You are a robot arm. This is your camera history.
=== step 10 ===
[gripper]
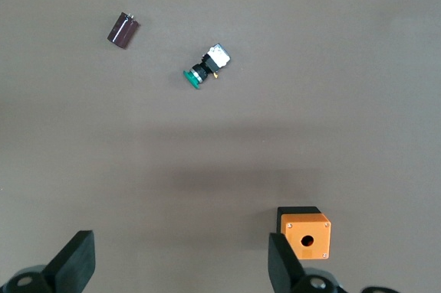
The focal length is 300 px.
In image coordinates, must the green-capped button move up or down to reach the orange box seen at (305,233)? Down
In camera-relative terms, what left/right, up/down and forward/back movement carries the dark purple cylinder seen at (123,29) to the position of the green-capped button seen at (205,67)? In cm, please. Right 13.5 centimetres; down 6.0 centimetres; forward 1.3 centimetres
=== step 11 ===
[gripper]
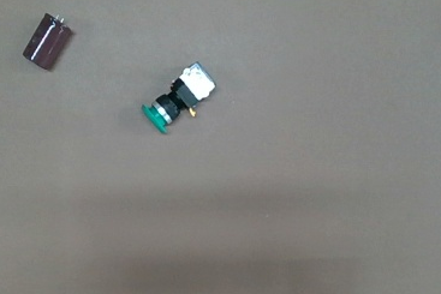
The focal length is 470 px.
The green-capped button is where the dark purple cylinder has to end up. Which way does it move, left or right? Right
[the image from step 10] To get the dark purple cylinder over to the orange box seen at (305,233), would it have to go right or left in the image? Right
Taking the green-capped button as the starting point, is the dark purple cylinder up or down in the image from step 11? Up
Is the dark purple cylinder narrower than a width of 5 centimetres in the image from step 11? Yep
